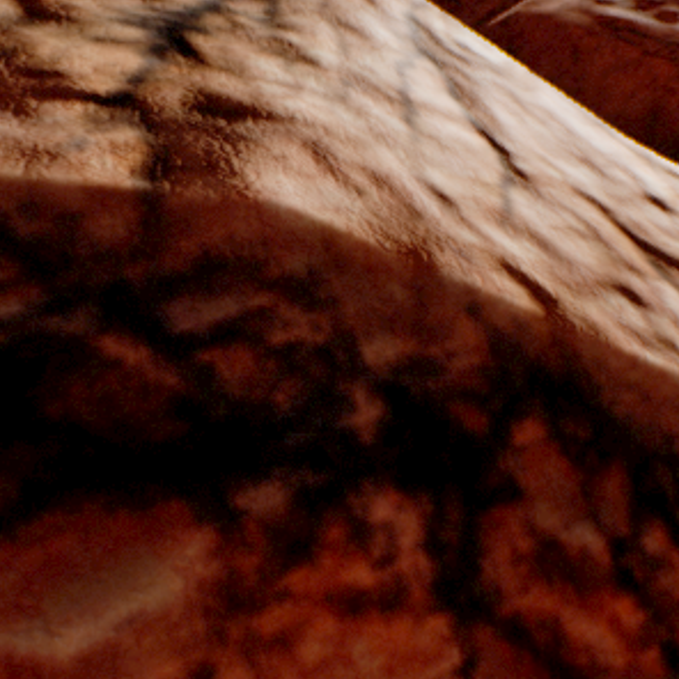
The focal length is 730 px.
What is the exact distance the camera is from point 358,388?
8.78 ft

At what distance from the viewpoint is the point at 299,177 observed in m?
2.76

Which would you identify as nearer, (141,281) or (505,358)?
(141,281)

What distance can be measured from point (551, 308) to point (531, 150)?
1530 mm

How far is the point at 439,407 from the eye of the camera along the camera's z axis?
9.30 feet

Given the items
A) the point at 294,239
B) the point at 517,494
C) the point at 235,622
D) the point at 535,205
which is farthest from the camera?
the point at 535,205

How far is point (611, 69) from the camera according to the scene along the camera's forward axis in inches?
441

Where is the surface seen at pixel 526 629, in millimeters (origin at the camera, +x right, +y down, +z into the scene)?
(692, 1095, 2912)

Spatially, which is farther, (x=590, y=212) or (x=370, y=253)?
(x=590, y=212)

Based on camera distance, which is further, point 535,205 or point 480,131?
point 480,131

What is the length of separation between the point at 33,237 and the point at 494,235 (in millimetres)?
1991

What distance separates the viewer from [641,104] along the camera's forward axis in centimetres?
1079

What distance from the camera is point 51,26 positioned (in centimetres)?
315

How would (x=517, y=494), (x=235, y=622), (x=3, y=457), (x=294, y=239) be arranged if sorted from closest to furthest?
(x=3, y=457) < (x=235, y=622) < (x=294, y=239) < (x=517, y=494)

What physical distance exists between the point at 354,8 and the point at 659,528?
3233mm

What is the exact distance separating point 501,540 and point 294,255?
1.34m

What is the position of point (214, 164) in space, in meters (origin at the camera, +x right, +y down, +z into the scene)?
(-0.47, -0.65, 2.66)

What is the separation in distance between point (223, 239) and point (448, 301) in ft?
3.07

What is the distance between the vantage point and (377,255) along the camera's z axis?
2.78 metres

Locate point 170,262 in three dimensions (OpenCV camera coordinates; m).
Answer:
(-0.58, -0.26, 2.43)

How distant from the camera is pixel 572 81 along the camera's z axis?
11448 mm

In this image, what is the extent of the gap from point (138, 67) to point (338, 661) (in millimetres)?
2481

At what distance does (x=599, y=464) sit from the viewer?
10.5ft
